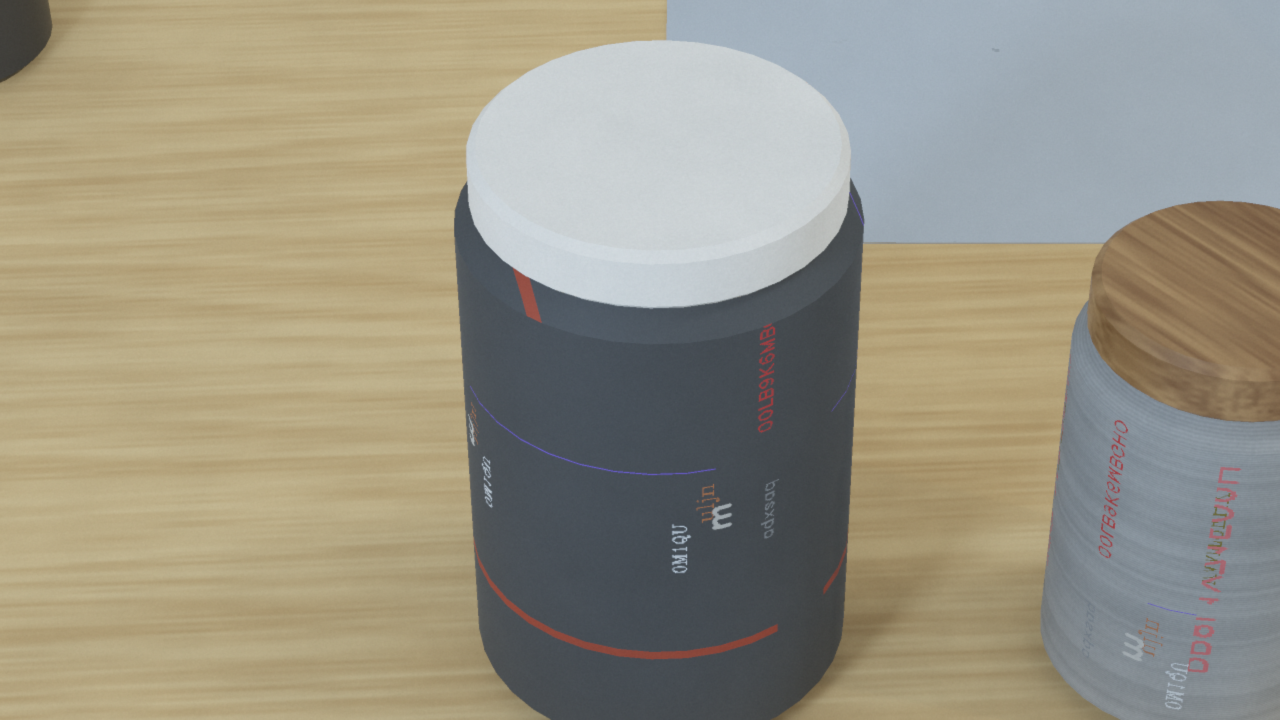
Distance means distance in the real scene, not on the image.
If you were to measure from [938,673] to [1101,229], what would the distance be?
0.190 m

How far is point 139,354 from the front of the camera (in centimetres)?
77.9

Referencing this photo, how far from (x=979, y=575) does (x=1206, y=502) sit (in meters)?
0.107

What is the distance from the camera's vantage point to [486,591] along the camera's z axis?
0.662 metres

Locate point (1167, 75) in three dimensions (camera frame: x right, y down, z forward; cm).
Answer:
(16.6, -8.9, 88.2)

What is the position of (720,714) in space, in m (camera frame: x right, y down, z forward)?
(0.019, 0.082, 0.652)

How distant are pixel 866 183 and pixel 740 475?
24.8 cm

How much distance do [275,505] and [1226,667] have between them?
24.8cm

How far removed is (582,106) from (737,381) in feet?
0.235

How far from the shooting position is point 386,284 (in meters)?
0.803

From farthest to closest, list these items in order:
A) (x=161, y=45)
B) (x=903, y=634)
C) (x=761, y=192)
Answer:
1. (x=161, y=45)
2. (x=903, y=634)
3. (x=761, y=192)

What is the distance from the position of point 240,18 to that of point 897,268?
0.245 m

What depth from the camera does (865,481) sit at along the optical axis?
0.736 m

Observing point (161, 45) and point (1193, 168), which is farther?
point (161, 45)

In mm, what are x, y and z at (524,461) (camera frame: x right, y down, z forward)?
(-25, 22, 615)

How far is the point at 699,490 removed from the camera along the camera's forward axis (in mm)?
606

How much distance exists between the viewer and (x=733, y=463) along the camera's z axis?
0.604 metres

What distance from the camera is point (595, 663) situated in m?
0.642

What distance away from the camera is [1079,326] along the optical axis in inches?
24.92

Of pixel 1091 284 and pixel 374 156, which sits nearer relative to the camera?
pixel 1091 284

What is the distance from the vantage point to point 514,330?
593 mm

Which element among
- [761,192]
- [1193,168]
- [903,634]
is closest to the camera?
[761,192]
